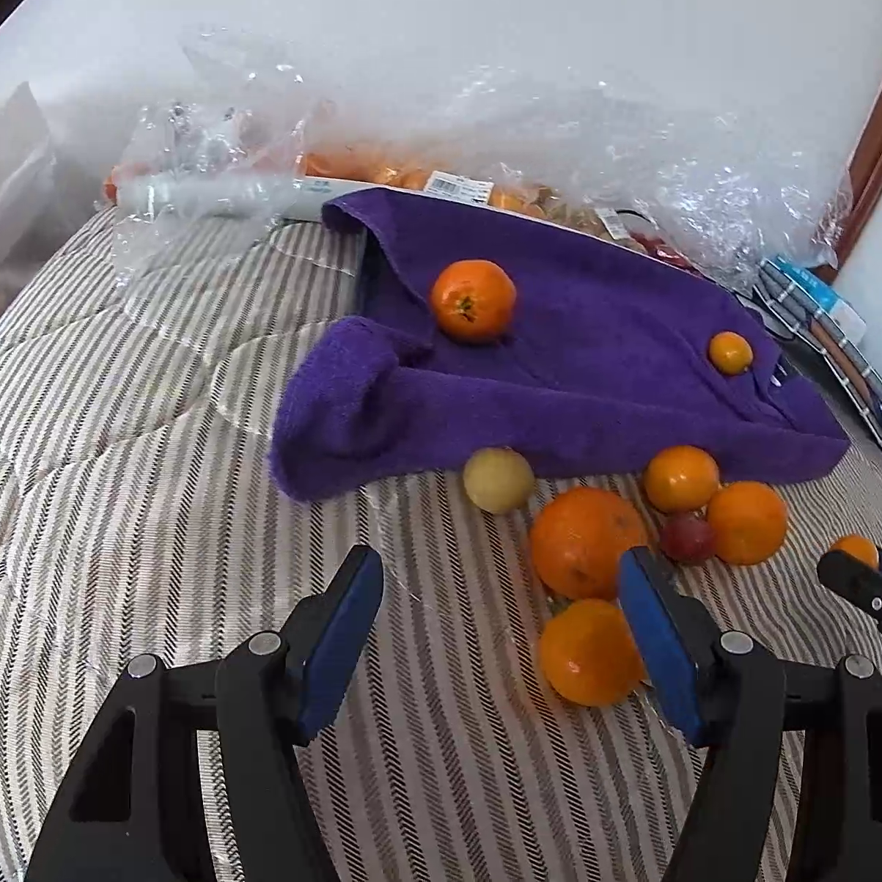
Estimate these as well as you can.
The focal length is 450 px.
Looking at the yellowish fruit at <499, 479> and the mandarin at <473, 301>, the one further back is the mandarin.
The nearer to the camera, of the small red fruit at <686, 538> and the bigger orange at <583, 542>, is the bigger orange.
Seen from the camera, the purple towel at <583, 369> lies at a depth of 24.8 cm.
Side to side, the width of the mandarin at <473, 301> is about 4.2 cm.
